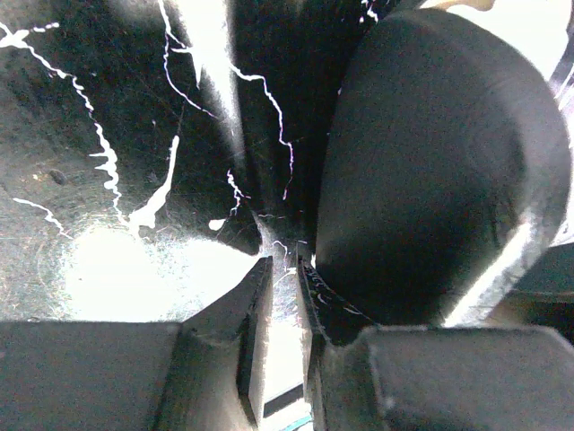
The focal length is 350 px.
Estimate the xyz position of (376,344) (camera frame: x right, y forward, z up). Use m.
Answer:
(0.009, 0.035, -0.012)

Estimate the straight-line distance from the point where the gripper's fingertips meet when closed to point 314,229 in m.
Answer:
0.023

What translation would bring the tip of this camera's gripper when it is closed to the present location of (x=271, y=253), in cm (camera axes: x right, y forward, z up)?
(-0.6, 0.8, 0.4)

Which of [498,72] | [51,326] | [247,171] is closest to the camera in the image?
[51,326]

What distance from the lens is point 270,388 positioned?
262 millimetres

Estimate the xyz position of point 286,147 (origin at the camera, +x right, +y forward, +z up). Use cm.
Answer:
(-0.1, 12.2, 2.5)

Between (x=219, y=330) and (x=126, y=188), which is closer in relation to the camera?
(x=219, y=330)

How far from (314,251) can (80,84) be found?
0.391 ft

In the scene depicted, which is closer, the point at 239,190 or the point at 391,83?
the point at 391,83

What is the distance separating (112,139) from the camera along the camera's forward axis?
0.093 meters

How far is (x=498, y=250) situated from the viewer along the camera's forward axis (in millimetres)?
71

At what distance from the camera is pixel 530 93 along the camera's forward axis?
67 millimetres

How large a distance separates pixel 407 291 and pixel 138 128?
0.083 metres

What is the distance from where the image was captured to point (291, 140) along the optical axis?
121mm

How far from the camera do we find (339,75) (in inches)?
4.46

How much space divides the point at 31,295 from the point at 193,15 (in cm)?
10.0

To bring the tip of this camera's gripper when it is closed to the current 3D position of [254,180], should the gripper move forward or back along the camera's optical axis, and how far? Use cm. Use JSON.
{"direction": "back", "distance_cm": 2.4}

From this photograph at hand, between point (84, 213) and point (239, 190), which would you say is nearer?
point (84, 213)

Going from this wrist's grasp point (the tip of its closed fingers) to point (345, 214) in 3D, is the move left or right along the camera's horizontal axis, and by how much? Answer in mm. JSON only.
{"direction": "right", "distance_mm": 20}

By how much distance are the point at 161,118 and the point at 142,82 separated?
0.011 m

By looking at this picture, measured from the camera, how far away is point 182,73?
9.0 centimetres

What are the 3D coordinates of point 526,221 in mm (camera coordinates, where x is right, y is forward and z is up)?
(47, 69, 0)

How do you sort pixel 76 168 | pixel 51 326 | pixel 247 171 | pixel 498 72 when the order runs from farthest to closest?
1. pixel 247 171
2. pixel 76 168
3. pixel 498 72
4. pixel 51 326

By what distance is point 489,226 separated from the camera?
0.070 m

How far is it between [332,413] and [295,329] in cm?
16.1

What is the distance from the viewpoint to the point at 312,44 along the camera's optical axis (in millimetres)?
102

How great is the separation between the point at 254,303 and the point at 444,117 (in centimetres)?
6.4
